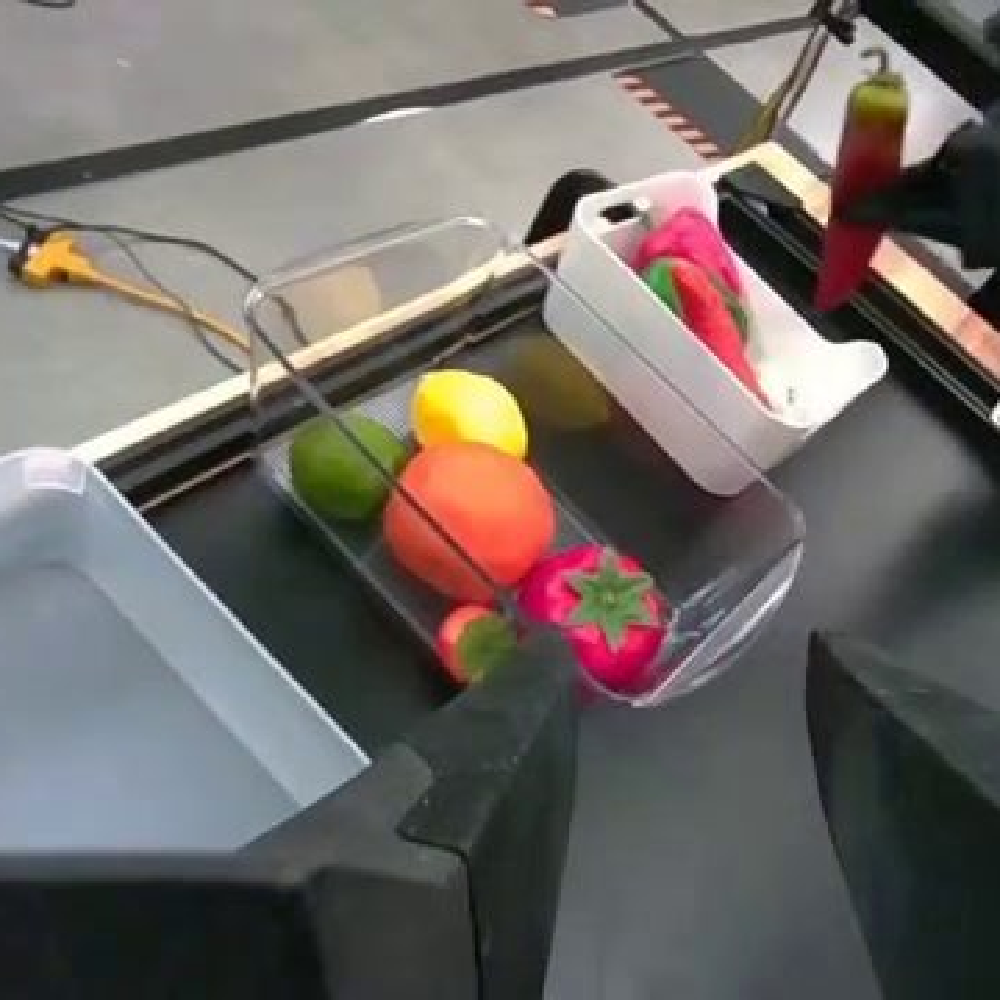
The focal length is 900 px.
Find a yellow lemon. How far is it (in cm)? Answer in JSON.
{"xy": [468, 418], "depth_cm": 45.2}
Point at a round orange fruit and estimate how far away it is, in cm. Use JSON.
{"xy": [468, 512], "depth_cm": 39.1}
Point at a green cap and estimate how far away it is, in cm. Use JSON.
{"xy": [606, 612], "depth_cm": 39.4}
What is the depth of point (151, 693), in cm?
35.5
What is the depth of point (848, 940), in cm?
42.3
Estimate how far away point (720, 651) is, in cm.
36.6
